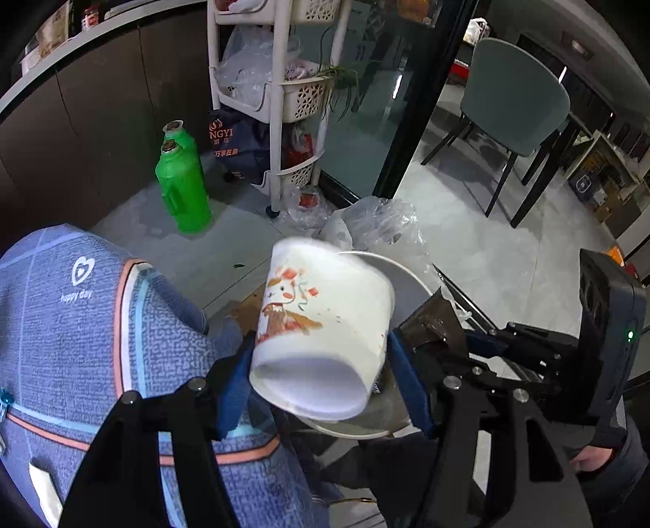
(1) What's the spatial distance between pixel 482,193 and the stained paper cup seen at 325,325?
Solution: 60.0 inches
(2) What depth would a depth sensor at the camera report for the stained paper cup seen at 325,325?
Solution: 3.7 inches
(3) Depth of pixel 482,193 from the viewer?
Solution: 47.6 inches
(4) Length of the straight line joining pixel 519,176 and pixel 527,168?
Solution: 15.1 inches
